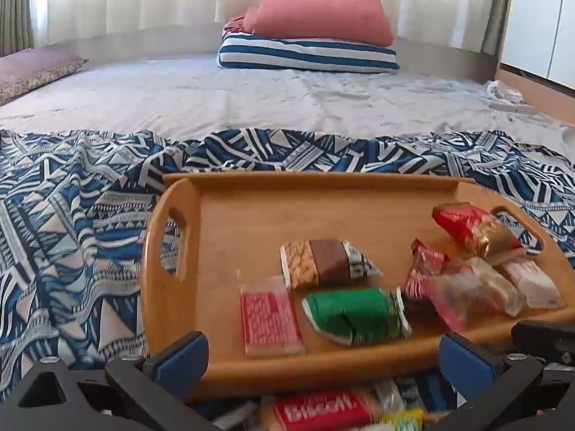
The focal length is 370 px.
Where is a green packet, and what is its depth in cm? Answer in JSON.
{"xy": [359, 315], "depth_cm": 22.0}
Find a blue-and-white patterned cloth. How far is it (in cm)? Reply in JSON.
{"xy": [39, 240], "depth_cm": 26.3}
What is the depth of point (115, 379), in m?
0.077
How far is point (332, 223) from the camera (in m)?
0.349
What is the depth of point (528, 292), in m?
0.273
